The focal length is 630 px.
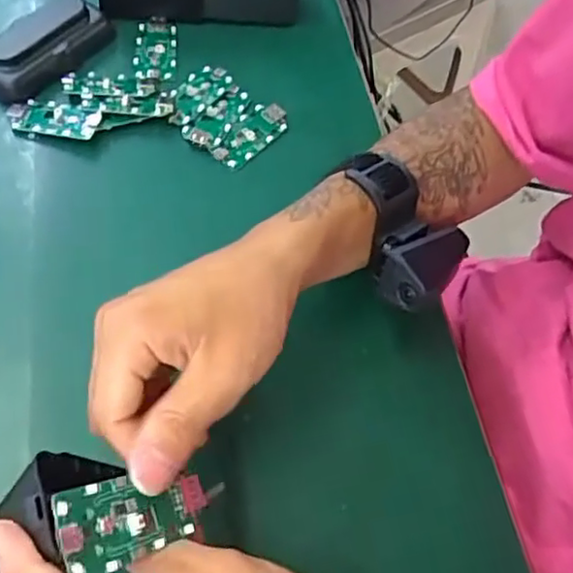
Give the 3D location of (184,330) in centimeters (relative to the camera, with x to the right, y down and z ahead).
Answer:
(-4.2, 1.8, 26.2)

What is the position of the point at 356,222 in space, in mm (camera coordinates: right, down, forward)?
(37, -34, 337)

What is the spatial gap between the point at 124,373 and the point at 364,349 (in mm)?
161

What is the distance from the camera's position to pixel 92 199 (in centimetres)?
41.4

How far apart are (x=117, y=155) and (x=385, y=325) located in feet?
0.695

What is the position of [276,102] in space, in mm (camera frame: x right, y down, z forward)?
(-7, -137, 463)

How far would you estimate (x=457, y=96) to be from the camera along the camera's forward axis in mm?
409

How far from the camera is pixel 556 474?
412mm

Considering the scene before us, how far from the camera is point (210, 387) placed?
0.263 meters

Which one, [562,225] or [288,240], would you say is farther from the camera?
[562,225]

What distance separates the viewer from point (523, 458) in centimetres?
42.2

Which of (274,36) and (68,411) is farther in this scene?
(274,36)

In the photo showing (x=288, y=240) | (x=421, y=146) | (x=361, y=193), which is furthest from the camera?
(x=421, y=146)

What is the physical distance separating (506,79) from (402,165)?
0.280ft

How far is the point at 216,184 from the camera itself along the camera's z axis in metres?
0.434

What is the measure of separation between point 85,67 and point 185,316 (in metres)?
0.274

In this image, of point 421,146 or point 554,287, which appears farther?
point 554,287

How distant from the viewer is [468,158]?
1.247 feet

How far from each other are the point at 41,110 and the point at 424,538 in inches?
14.19

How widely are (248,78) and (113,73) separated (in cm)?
10.0

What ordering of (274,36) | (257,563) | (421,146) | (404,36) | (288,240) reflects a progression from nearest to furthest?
(257,563) < (288,240) < (421,146) < (274,36) < (404,36)

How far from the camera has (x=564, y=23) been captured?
0.344 meters

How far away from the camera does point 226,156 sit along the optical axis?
17.18 inches
